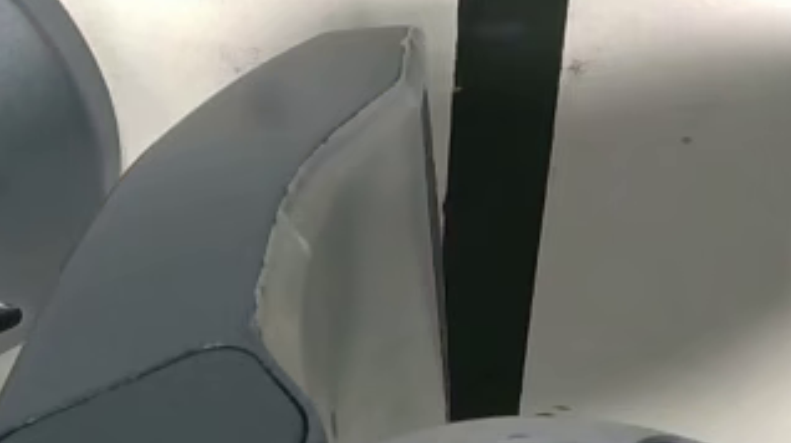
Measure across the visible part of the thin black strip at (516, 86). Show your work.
Real size: about 1.9 cm
Edges: (456, 80), (558, 91)
Size in the image = sqrt((558 - 456)^2 + (91 - 80)^2) = 103 px
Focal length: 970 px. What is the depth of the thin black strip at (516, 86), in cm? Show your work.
Depth = focal length * real size / size in the image = 970 * 1.9 / 103 = 17.9 cm
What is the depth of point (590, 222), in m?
0.198
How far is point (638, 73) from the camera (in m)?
0.183
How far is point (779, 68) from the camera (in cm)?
18.3
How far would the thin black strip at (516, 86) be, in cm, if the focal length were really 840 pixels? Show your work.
Depth = focal length * real size / size in the image = 840 * 1.9 / 103 = 15.5 cm
